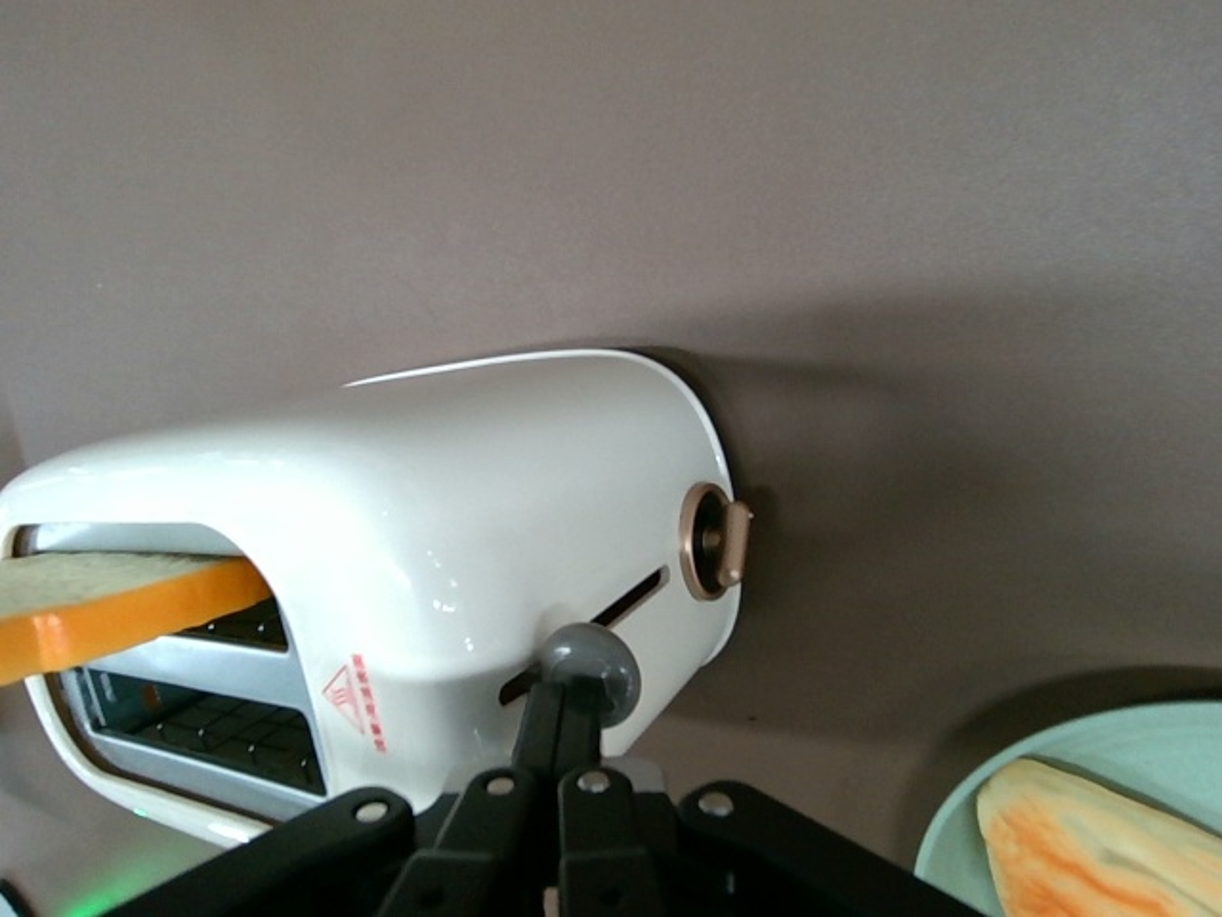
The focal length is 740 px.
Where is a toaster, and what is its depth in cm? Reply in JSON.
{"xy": [434, 516], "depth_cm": 16.5}
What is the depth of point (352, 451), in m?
0.170
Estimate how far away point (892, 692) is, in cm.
27.5
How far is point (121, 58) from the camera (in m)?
0.406
